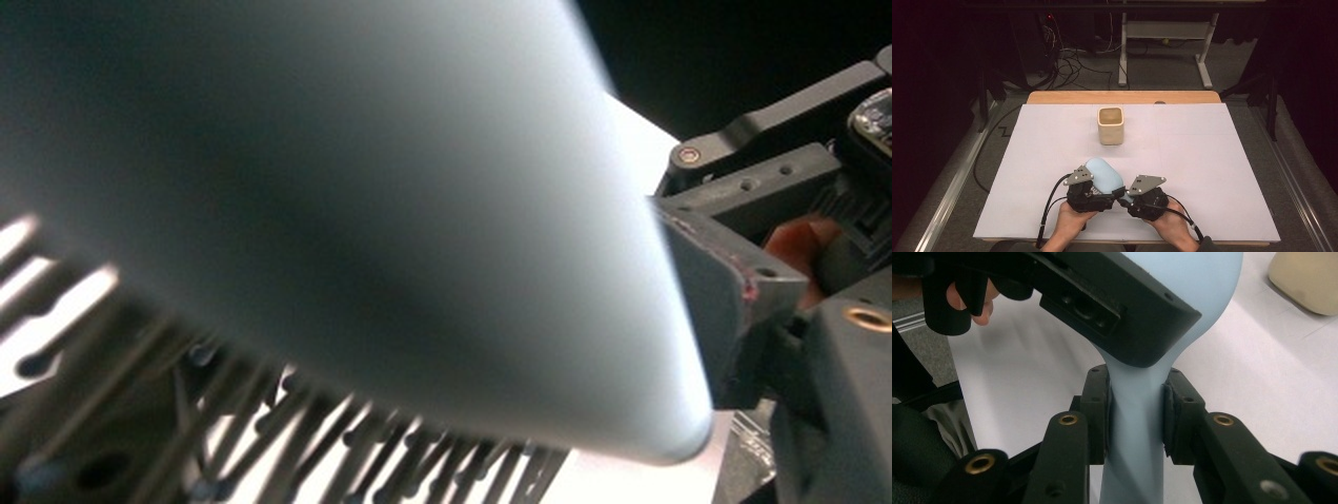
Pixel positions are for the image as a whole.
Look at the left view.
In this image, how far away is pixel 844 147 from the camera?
0.316 feet

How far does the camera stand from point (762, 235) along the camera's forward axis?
11.5 cm

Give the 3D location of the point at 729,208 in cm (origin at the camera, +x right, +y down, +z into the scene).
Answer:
(6.1, -0.9, 9.7)

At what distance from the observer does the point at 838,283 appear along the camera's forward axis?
12.9cm

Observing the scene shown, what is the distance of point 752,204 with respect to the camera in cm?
9.7

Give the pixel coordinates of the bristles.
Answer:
(348, 442)

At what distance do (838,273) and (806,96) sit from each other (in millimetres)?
58

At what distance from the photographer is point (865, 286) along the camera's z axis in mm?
88

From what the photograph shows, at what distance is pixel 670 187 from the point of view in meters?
0.111

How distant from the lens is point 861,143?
3.67 inches

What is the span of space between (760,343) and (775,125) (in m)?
0.050

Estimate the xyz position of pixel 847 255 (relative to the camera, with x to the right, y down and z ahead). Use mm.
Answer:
(108, 1, 122)

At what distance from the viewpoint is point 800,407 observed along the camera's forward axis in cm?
7.3
